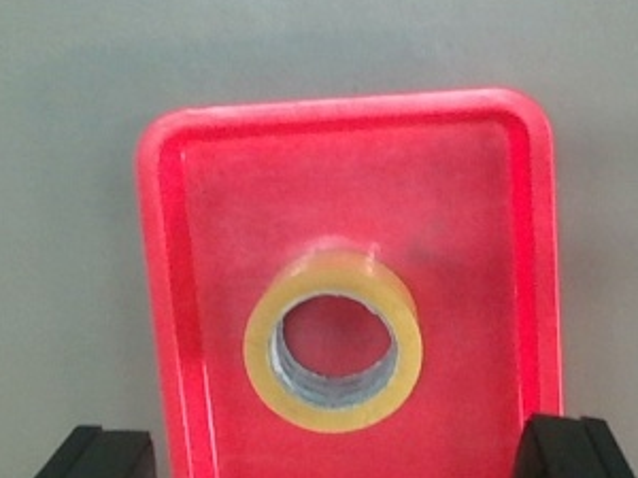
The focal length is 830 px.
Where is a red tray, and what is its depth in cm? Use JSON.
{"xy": [426, 183], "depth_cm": 55.9}
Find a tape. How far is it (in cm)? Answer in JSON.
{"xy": [317, 402], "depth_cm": 53.8}
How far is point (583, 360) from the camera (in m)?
0.58
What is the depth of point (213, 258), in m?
0.57
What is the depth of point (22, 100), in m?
0.55
